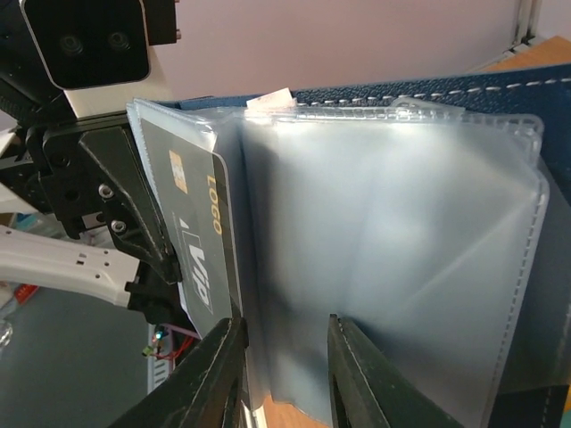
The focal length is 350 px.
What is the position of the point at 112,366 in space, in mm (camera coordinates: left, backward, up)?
(277, -565, -252)

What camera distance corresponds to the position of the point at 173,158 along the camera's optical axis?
3.75 inches

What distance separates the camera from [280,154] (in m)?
0.08

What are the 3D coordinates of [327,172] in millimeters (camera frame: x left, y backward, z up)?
(-10, -76, 8)

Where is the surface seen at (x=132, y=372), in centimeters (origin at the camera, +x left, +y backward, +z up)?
(23.6, -54.6, -25.3)

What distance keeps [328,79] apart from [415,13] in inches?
7.34

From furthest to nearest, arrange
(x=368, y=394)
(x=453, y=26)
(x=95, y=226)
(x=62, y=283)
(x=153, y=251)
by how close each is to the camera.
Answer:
1. (x=453, y=26)
2. (x=62, y=283)
3. (x=95, y=226)
4. (x=153, y=251)
5. (x=368, y=394)

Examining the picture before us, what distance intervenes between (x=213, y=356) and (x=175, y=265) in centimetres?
6.9

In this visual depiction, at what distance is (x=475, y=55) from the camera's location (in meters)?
0.71

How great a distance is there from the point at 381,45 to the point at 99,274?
1.976ft

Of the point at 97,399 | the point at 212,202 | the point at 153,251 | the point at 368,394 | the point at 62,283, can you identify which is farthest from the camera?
the point at 97,399

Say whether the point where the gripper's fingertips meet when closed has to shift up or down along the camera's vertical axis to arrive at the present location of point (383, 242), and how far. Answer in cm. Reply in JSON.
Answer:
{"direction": "up", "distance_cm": 2.7}

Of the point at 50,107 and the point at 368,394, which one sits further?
the point at 50,107

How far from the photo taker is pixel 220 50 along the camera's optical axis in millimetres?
587

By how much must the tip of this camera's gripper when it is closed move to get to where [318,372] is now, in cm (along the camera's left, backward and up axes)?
(-0.9, -0.5, -1.2)

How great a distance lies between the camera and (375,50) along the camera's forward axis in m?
0.65

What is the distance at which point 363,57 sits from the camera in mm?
656

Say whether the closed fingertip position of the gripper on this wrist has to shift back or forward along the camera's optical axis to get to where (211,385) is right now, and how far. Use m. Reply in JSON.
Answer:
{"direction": "back", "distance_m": 0.033}

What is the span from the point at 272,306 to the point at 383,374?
0.143ft

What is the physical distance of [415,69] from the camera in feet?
2.29

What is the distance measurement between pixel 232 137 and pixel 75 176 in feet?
0.46

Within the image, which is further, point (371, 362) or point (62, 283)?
point (62, 283)

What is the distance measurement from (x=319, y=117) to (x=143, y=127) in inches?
2.55

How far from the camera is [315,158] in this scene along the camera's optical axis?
0.247 ft

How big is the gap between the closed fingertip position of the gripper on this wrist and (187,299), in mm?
54

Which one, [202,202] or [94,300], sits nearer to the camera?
[202,202]

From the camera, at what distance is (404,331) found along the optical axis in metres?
0.07
